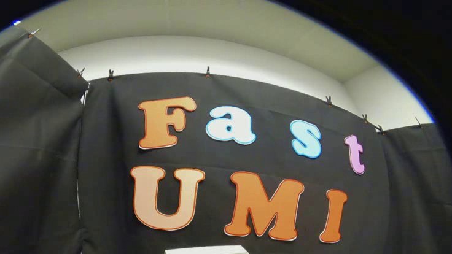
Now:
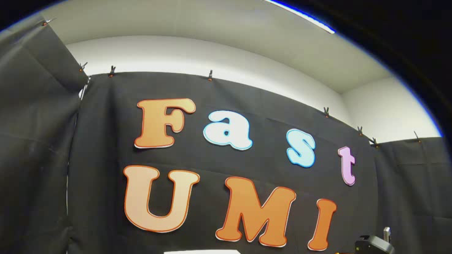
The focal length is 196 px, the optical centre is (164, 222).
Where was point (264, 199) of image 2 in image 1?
[272, 193]
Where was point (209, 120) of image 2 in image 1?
[211, 117]
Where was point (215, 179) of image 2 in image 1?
[220, 175]
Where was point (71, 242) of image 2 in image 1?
[84, 243]
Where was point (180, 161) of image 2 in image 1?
[185, 159]
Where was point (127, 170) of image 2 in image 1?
[134, 172]
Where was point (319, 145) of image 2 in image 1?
[324, 134]
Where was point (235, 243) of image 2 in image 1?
[244, 238]
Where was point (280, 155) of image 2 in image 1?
[286, 147]
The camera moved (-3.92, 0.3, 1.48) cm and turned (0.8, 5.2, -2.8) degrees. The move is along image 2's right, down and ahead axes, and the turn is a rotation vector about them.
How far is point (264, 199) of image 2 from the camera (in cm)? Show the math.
Same point in image 1: (272, 193)
Lens distortion: too large to triangulate
Depth ≈ 80.1 cm
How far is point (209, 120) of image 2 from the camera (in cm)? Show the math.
Same point in image 1: (211, 117)
Lens distortion: too large to triangulate
Depth ≈ 78.9 cm
